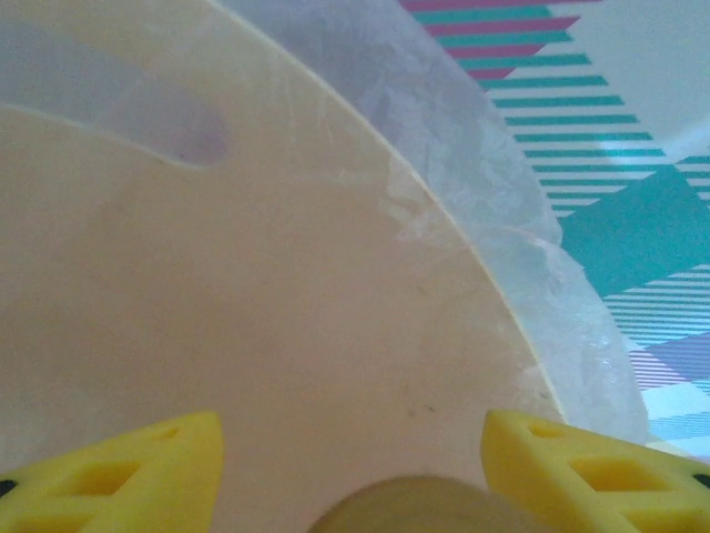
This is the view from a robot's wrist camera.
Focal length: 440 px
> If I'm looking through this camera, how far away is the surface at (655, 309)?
about 28.4cm
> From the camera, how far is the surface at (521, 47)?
about 15.6cm
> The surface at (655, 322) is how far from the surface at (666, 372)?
about 9.6cm
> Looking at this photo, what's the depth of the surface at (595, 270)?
about 25.7cm
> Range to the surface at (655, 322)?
about 29.8cm
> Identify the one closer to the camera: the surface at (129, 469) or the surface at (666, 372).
the surface at (129, 469)
